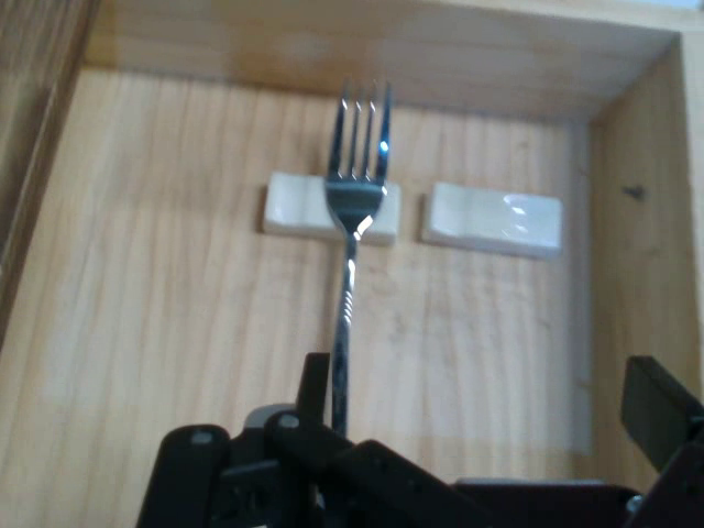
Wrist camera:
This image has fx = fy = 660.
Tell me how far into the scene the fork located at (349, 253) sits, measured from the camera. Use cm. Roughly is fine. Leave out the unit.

36

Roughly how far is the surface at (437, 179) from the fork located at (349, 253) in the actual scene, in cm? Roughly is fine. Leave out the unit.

8

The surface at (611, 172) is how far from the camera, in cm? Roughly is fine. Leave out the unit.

39

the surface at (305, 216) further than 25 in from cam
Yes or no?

no

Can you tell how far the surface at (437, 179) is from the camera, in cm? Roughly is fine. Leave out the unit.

40

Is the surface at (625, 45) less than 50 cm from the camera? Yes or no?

yes

